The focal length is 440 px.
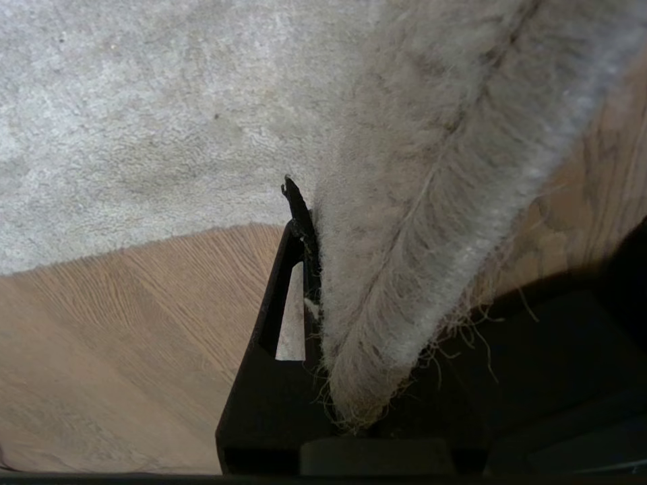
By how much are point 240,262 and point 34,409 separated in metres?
0.535

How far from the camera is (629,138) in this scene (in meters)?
0.424

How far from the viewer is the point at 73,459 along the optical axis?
0.874m

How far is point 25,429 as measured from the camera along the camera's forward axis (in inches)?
29.56

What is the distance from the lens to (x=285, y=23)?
11.18 inches

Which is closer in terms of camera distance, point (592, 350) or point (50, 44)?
point (50, 44)

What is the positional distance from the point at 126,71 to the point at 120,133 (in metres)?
0.052

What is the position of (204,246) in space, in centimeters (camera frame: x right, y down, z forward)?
(-12.0, 0.4, 43.3)

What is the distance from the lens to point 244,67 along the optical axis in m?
0.302

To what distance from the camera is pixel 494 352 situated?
55.3 centimetres

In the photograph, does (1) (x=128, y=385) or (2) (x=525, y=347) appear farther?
(1) (x=128, y=385)

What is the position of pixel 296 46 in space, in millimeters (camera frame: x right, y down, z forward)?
(-18, -132, 295)

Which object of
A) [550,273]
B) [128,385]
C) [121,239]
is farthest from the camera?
[128,385]

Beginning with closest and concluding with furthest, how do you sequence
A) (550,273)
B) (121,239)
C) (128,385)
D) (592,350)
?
(121,239)
(592,350)
(550,273)
(128,385)

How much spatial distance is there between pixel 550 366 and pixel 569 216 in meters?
0.169

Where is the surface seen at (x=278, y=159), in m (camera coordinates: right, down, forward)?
(-0.038, -0.069, 0.362)

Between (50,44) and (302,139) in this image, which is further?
(302,139)

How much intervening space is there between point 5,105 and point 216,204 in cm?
17.4

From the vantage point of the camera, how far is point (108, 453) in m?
0.859

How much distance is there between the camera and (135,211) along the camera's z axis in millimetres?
387

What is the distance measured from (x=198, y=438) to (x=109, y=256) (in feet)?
1.756

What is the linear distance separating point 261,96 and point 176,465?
2.870 ft

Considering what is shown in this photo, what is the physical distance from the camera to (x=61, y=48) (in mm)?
275
